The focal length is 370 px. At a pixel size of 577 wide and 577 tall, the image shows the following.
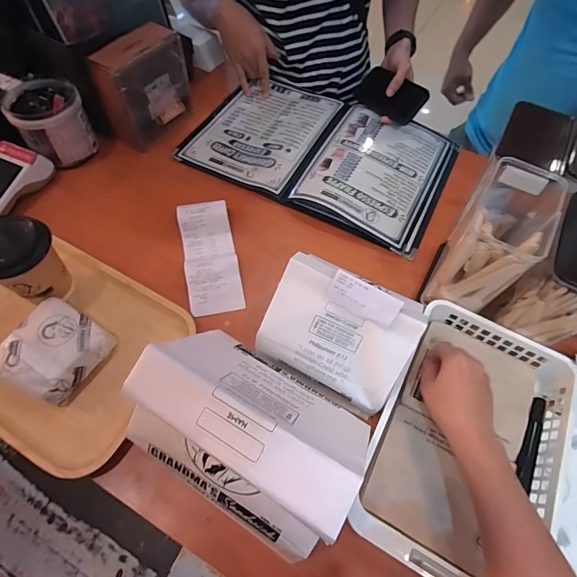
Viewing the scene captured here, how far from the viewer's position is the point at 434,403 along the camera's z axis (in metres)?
0.40

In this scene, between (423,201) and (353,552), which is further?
(423,201)

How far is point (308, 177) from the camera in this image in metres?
0.65

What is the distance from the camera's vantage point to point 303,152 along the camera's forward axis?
0.69m

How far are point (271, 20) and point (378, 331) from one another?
0.69m

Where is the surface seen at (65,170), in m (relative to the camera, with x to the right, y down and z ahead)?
(-0.388, -0.205, 0.651)

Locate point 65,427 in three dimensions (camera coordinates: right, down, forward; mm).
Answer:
(-265, 166, 444)

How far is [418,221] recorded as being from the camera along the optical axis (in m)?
0.64

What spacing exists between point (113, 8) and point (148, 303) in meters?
0.52

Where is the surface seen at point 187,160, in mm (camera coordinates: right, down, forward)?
(-183, -233, 678)

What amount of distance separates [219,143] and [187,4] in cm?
33.9

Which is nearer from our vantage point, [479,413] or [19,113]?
[479,413]

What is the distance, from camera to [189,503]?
1.390ft

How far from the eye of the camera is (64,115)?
1.954ft

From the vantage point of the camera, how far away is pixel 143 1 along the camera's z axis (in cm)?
66.6

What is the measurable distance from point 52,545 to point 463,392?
4.179ft

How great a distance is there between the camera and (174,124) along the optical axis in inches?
28.59

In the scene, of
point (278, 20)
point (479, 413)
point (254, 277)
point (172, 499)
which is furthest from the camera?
point (278, 20)

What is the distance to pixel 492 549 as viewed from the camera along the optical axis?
325 millimetres

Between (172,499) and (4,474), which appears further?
(4,474)

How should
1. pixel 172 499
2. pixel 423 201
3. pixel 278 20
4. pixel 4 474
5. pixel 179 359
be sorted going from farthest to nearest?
pixel 4 474 > pixel 278 20 > pixel 423 201 > pixel 172 499 > pixel 179 359

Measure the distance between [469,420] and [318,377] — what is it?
16.2cm

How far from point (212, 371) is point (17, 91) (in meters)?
0.60
